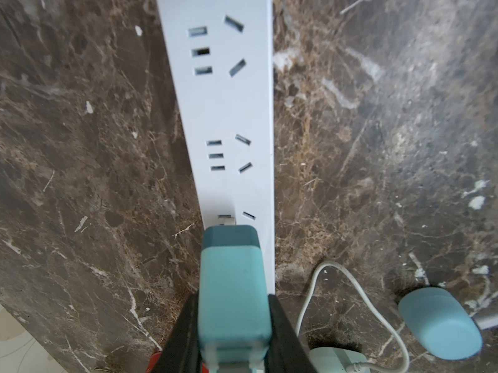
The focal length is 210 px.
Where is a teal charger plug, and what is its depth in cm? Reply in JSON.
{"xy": [233, 308], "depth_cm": 7.2}
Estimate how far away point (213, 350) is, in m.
0.069
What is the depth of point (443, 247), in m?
0.150
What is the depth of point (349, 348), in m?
0.226
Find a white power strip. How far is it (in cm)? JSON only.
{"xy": [217, 34], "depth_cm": 8.1}
